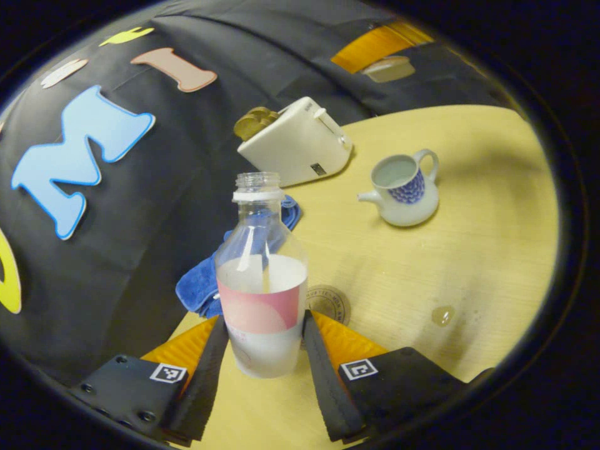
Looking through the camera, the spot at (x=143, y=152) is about 29.7 cm away.
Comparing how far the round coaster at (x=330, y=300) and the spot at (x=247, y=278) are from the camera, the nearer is the spot at (x=247, y=278).
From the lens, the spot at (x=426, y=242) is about 20.3 cm away.
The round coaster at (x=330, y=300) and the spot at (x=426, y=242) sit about 14.4 cm from each other.
